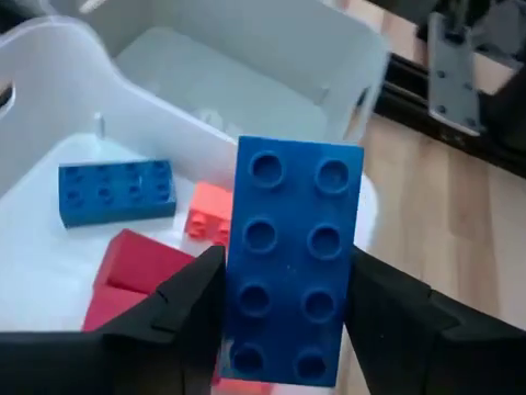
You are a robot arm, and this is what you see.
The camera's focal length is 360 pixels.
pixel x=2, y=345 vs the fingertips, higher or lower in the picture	Lower.
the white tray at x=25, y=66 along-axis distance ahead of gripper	9.3 centimetres.
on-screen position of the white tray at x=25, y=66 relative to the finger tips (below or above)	Above.
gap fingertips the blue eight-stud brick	2.0 centimetres.
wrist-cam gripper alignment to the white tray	Left by 12.2 centimetres and up by 5.8 centimetres.
